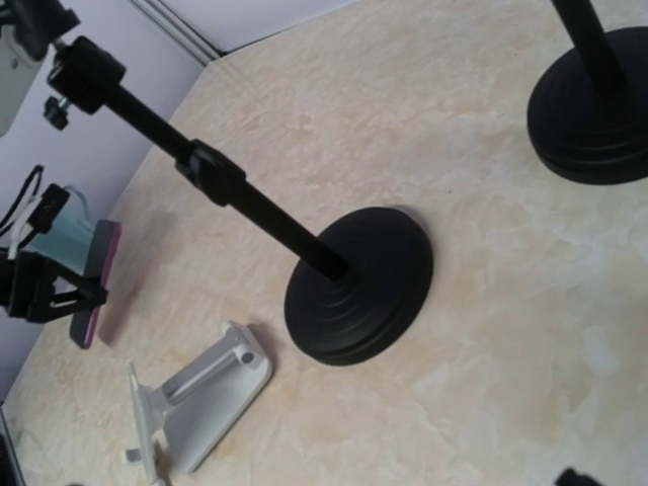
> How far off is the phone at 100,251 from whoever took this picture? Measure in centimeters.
about 55.9 centimeters
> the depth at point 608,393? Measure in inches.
about 7.9 inches
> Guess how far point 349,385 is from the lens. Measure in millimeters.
about 302 millimeters
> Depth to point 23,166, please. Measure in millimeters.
about 778 millimeters
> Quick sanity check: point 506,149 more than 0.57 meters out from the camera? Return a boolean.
false
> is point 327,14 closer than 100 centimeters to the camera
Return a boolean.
true
